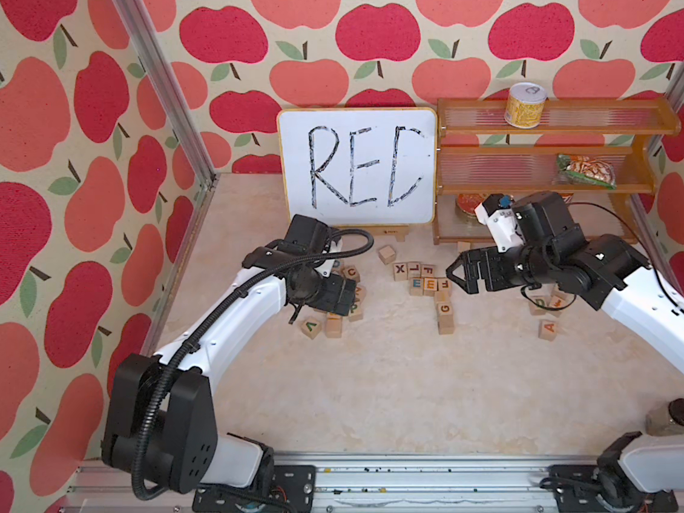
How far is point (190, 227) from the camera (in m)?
1.18
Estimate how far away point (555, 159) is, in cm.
103.7
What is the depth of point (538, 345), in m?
0.93
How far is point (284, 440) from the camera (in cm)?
80.9
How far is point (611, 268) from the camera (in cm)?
51.6
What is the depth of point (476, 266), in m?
0.67
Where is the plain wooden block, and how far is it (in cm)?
(387, 255), 103.2 cm
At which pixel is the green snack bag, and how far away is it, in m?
(589, 168), 0.955 m
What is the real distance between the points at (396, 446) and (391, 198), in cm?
51.2
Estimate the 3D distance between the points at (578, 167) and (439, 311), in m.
0.43
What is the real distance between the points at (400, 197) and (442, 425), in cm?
48.4
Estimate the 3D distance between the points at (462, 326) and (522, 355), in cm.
13.4
